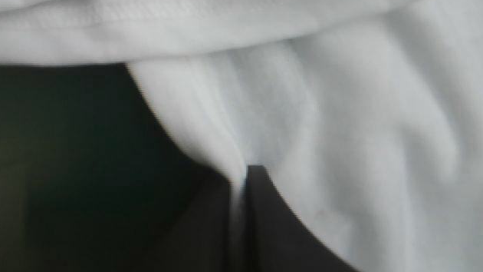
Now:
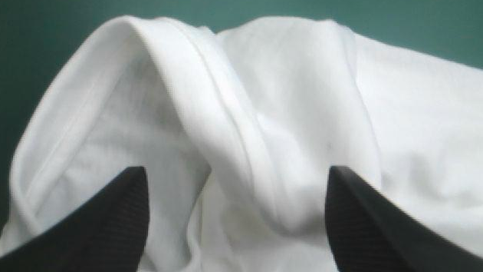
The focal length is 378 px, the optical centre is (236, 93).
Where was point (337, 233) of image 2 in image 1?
on the gripper
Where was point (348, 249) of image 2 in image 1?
on the gripper
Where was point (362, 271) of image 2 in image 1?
on the gripper
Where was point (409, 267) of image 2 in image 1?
on the gripper
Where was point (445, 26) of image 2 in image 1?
out of view
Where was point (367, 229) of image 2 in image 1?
on the gripper
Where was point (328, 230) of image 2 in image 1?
on the gripper
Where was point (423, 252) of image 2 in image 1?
on the gripper
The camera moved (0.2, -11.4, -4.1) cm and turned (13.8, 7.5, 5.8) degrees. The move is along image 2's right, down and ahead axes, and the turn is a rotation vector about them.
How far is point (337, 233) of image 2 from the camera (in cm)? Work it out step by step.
Same point in image 1: it moves with the camera, so can't triangulate
Depth by eye ≈ 10.8 cm
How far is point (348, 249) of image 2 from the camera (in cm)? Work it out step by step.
Same point in image 1: it moves with the camera, so can't triangulate
Depth by eye ≈ 10.0 cm
